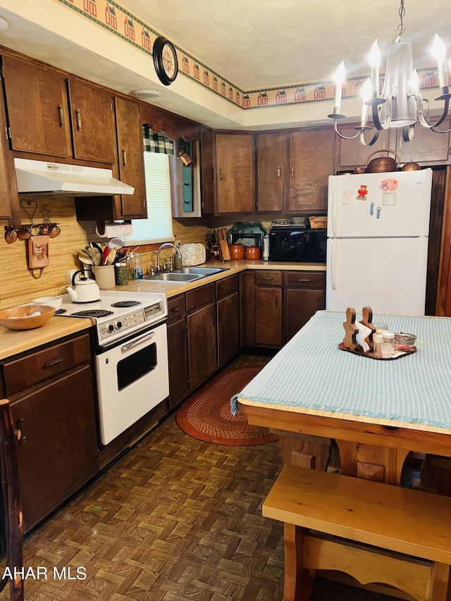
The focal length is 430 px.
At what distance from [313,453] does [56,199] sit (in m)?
2.19

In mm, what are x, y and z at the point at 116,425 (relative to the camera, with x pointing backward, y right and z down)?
(-2391, -608, 701)

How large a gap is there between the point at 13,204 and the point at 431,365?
205cm

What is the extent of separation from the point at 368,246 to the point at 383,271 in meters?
0.25

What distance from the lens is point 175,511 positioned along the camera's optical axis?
2086 mm

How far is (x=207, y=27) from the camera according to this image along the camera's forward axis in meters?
2.69

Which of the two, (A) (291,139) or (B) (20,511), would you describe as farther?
(A) (291,139)

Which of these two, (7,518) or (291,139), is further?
(291,139)

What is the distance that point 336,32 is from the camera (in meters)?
2.80

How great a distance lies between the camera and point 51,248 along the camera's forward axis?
2754mm

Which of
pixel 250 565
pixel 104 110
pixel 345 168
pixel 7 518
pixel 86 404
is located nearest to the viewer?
pixel 7 518

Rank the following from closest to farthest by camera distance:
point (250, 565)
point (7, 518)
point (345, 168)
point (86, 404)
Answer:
point (7, 518)
point (250, 565)
point (86, 404)
point (345, 168)

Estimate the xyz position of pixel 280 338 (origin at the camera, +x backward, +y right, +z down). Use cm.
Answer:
(-422, 55, 38)

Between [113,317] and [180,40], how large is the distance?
1.96 m

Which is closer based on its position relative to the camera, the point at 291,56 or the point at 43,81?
the point at 43,81

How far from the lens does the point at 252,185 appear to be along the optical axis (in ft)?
14.4

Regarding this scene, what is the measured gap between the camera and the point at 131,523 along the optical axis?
2.01 metres

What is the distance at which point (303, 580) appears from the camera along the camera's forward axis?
159cm

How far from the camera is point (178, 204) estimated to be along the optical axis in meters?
4.09

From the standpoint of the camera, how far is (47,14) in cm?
190

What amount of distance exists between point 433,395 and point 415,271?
91.9 inches

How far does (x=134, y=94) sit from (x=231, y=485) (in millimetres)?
2580

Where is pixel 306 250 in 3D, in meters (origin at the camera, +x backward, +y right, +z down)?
(-4.18, 0.79, -0.49)
